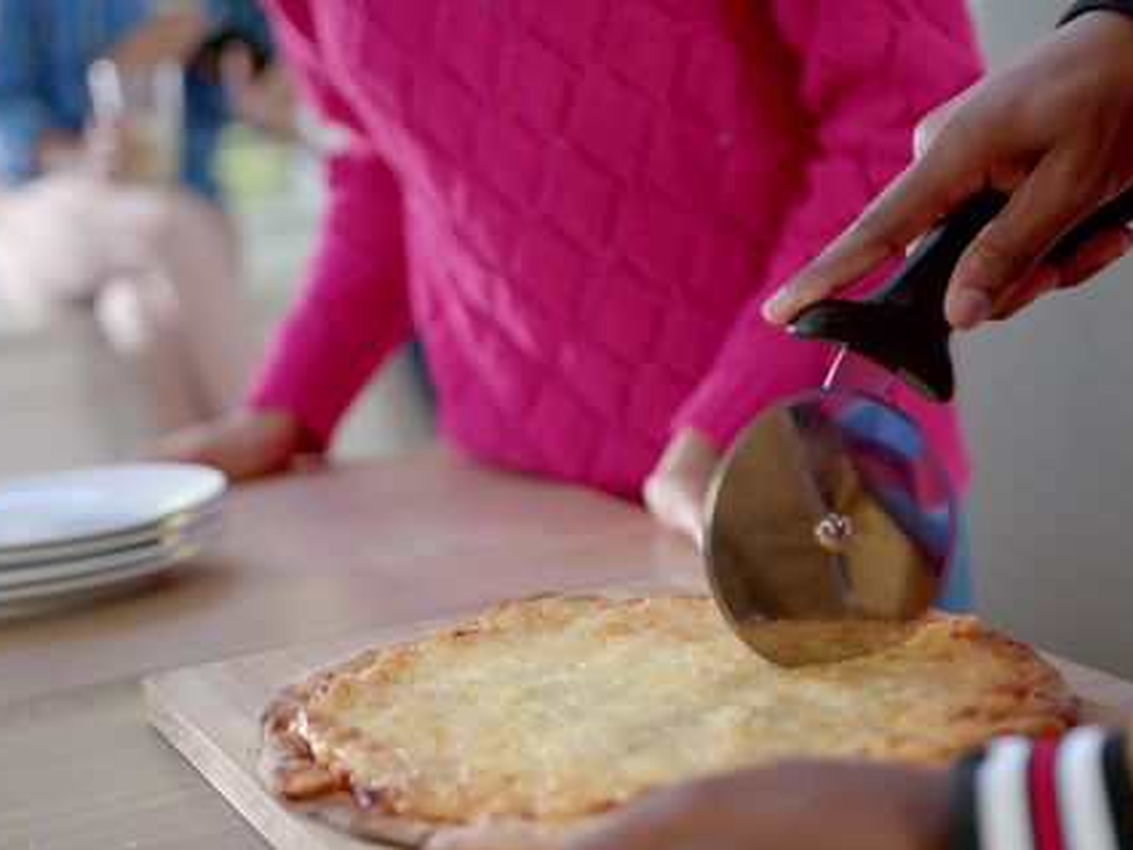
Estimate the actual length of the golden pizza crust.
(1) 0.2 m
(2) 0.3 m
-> (2)
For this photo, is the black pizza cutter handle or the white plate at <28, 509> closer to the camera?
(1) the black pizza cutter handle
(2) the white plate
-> (1)
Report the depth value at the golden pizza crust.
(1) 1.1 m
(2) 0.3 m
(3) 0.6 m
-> (1)
